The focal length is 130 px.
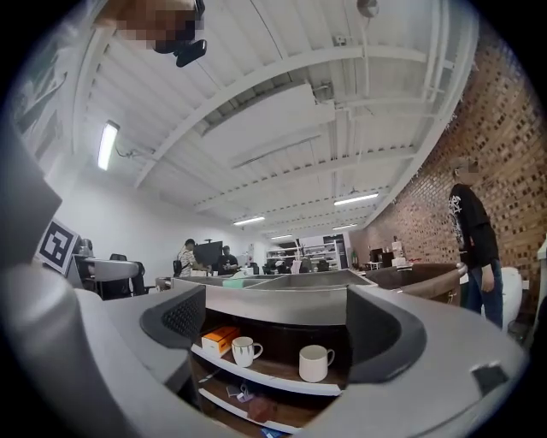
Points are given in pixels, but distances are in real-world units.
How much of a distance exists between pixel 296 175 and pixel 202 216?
3.29 metres

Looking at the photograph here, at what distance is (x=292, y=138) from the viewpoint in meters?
1.50

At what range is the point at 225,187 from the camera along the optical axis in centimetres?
298.6

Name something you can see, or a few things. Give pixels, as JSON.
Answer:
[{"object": "plain white mug", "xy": [314, 363]}, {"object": "orange box", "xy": [220, 339]}]

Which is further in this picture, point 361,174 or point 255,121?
point 361,174

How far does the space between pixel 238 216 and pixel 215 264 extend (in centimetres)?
225.7

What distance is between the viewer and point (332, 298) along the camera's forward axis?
22.8cm

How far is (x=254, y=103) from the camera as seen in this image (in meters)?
1.05

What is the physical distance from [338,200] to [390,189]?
78.72 inches

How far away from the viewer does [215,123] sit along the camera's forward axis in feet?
4.29

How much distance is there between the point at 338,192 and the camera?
3.65 meters

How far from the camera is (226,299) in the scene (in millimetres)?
322

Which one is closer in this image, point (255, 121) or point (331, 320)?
point (331, 320)

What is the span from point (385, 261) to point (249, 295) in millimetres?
4870

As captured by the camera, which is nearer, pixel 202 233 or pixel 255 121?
pixel 255 121

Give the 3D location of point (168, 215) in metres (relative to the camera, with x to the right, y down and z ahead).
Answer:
(-2.882, -0.140, 2.873)

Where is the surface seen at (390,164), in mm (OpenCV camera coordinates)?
(2700, -1319, 2310)

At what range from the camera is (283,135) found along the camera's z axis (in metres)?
1.43
